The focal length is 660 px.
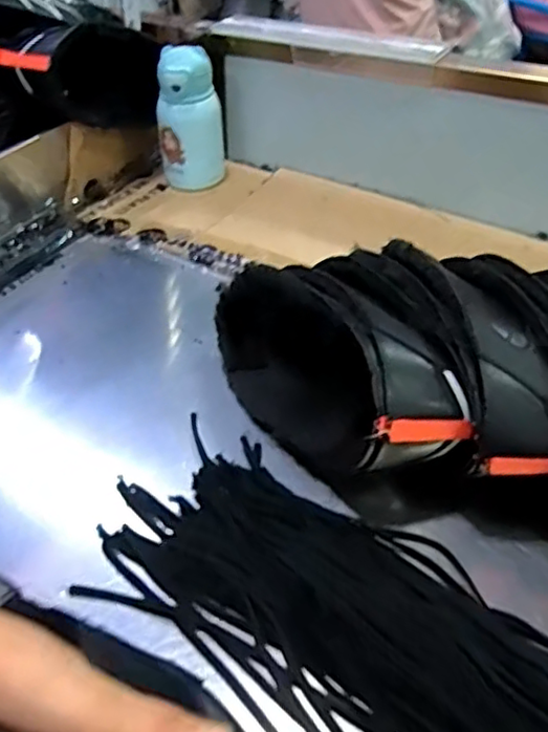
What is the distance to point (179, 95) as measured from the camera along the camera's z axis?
27.92 inches

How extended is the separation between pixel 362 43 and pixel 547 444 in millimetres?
494

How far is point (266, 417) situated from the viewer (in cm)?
53.5

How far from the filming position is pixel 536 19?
5.726ft

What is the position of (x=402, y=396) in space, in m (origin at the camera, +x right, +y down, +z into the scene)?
(0.081, 0.017, 0.431)

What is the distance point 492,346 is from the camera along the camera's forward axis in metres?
0.428

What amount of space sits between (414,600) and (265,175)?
21.88 inches

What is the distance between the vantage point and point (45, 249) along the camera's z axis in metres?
0.717

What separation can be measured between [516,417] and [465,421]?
0.099 feet

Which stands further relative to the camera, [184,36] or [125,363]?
[184,36]

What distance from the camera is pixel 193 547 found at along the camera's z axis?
1.498ft

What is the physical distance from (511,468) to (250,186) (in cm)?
49.1

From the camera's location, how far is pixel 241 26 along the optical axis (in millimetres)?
751

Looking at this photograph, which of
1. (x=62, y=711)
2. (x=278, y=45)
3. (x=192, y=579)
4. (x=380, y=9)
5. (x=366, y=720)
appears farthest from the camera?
(x=380, y=9)

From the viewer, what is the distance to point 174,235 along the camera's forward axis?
730 millimetres

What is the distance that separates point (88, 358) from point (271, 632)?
0.292 m

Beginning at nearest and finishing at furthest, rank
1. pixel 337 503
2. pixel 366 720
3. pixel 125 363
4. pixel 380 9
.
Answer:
pixel 366 720 < pixel 337 503 < pixel 125 363 < pixel 380 9

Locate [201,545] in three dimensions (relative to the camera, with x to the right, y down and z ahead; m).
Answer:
(-0.048, 0.114, 0.457)

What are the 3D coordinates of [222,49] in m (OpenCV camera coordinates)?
(-0.063, -0.393, 0.767)

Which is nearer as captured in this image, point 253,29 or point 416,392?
point 416,392

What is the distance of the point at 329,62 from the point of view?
72.1cm

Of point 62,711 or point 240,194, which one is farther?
point 240,194

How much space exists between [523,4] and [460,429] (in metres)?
1.766
